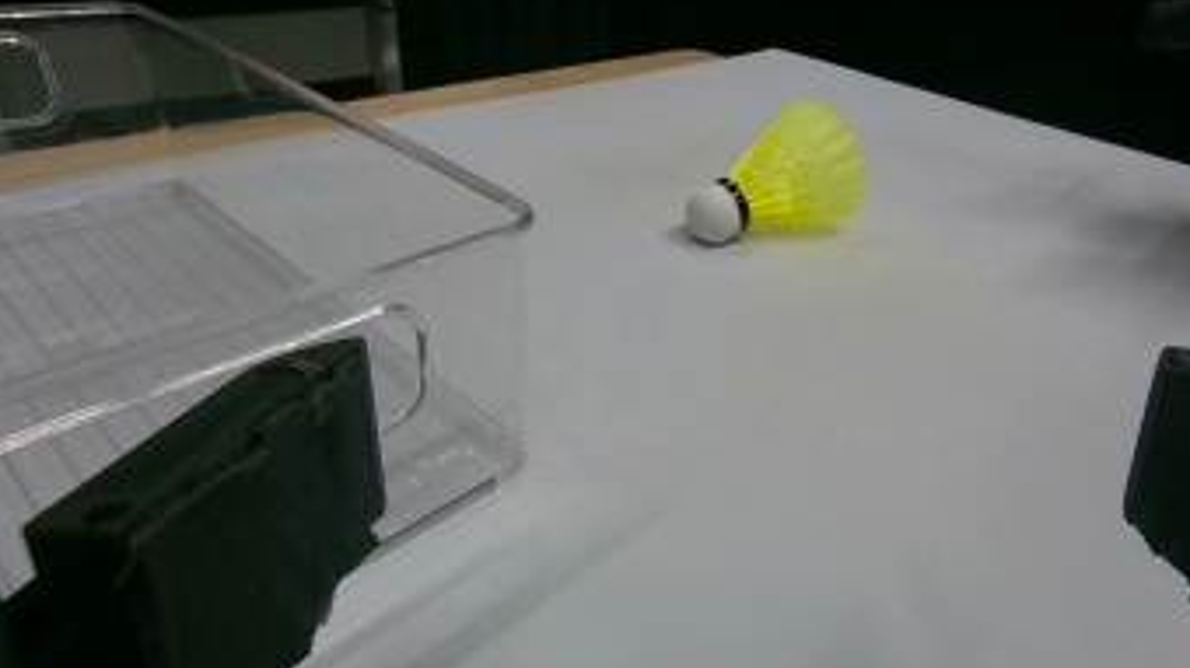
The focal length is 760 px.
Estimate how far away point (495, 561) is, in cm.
19.3
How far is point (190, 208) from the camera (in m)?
0.328
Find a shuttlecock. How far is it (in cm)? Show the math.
Location: (792, 190)
Edge pixels: (736, 236), (851, 133)
Span in the image = sqrt((851 - 736)^2 + (236 - 133)^2) = 154 px
True span ≈ 7.2 cm
Depth = focal length * true span / span in the image = 760 * 7.2 / 154 = 35.5 cm
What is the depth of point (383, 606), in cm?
17.8
